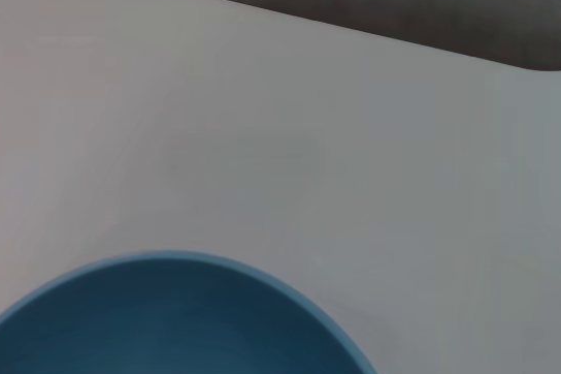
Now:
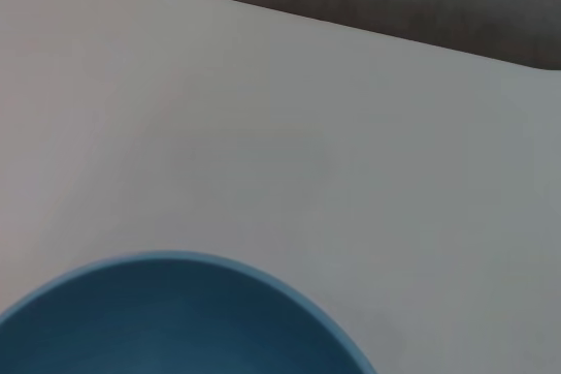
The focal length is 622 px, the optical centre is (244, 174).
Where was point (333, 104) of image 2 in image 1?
[325, 104]
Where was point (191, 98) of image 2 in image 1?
[183, 97]
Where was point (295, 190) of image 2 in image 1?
[287, 189]
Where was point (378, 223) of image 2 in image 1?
[369, 223]
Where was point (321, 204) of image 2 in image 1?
[312, 203]
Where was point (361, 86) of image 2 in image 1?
[353, 86]
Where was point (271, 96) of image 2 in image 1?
[264, 96]
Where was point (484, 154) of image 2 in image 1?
[474, 154]
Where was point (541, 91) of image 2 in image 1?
[531, 92]
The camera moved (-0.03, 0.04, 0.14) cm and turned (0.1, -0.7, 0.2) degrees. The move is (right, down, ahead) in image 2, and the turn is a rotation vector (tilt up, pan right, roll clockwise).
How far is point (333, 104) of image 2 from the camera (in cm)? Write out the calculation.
In image 1: (325, 104)
Lens distortion: small
Corrected for the turn = (325, 104) rotated by (-0.1, 0.7, -0.2) degrees = (332, 105)
Parallax in x = 332 − 333 = -1 px, too small to triangulate
Depth by eye ≈ 40.7 cm
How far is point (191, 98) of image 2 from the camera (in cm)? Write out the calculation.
In image 1: (183, 97)
Lens distortion: small
Corrected for the turn = (183, 97) rotated by (-0.1, 0.7, -0.2) degrees = (190, 98)
Parallax in x = 190 − 191 = -1 px, too small to triangulate
Depth by eye ≈ 41.8 cm
